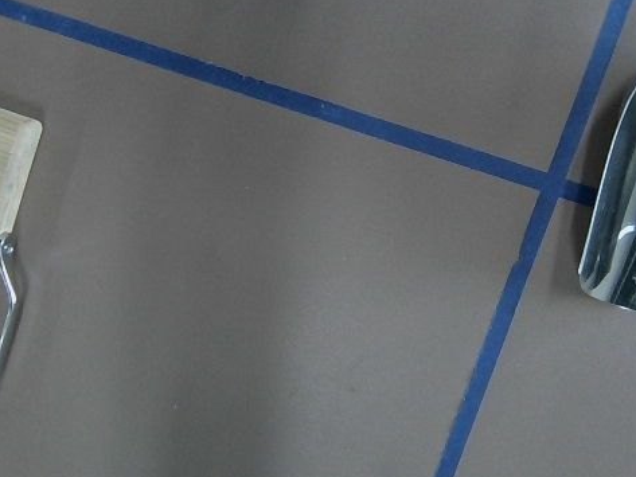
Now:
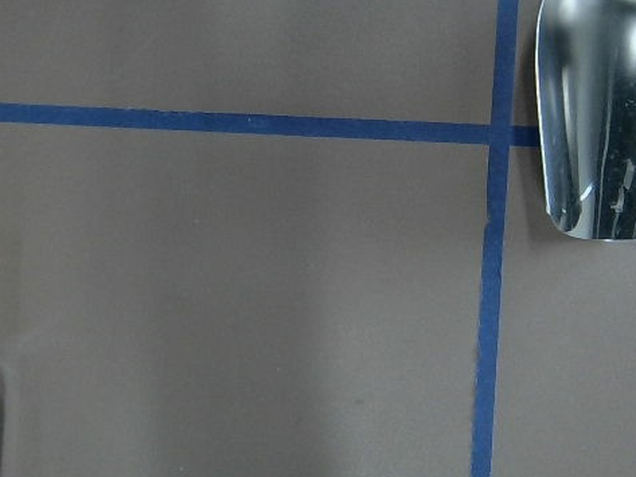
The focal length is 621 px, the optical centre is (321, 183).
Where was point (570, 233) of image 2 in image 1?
[590, 291]
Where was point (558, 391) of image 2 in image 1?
[534, 426]
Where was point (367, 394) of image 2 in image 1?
[362, 384]
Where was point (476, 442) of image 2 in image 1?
[448, 451]
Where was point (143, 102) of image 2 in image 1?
[224, 61]
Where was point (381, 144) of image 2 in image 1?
[440, 163]
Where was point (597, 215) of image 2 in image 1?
[620, 282]
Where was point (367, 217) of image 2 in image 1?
[408, 226]
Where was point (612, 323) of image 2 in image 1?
[601, 379]
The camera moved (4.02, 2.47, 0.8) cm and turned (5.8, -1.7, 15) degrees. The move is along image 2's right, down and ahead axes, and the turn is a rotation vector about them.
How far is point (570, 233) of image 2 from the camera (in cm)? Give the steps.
Match in image 1: (590, 291)
Lens distortion: small
Corrected for the turn = (590, 291) rotated by (-5.8, 1.7, -15) degrees = (645, 279)
Parallax in x = 645 - 570 = 75 px
Pixels from centre = 645 - 321 = 324 px
Depth = (focal length × move right - pixels from centre × move ahead) / parallax = (621 × 4.02 - 324 × 0.8) / 75 = (2496.42 - 259.2) / 75 = 2237.22 / 75 = 29.8 cm
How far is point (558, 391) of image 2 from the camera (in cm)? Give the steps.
Match in image 1: (534, 426)
Lens distortion: small
Corrected for the turn = (534, 426) rotated by (-5.8, 1.7, -15) degrees = (631, 434)
Parallax in x = 631 - 558 = 73 px
Pixels from centre = 631 - 321 = 310 px
Depth = (focal length × move right - pixels from centre × move ahead) / parallax = (621 × 4.02 - 310 × 0.8) / 73 = (2496.42 - 248) / 73 = 2248.42 / 73 = 30.8 cm
